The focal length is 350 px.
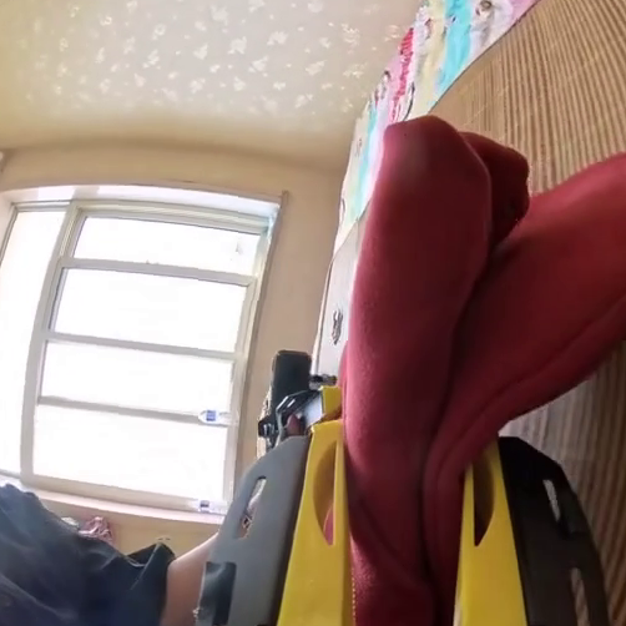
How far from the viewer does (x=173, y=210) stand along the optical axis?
230.1 centimetres

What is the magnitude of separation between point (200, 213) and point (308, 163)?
74.0 cm

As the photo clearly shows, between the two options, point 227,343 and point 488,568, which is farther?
point 227,343

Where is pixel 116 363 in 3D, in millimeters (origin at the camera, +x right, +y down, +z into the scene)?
(-1240, 228, 2078)

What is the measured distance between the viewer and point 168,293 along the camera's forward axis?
222.1 centimetres

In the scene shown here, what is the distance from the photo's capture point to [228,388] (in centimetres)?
207.7

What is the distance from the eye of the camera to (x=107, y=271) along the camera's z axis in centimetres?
223.4

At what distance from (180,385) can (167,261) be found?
80.4 cm

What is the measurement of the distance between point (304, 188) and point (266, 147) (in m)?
0.349

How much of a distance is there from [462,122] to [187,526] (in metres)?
2.110

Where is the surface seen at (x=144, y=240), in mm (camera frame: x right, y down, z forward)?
(-1130, -538, 2315)

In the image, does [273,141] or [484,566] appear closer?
[484,566]

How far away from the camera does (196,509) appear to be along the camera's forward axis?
179.9cm

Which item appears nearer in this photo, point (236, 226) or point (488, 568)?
point (488, 568)

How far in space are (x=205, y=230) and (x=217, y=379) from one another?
3.223 ft

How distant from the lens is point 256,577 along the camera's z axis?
0.060m

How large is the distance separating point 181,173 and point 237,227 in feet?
1.647

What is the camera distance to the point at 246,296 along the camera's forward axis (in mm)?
2217

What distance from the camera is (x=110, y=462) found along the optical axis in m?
1.894

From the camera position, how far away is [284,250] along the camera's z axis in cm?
207.3

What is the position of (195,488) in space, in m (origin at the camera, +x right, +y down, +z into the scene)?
(-0.755, 0.976, 1.892)
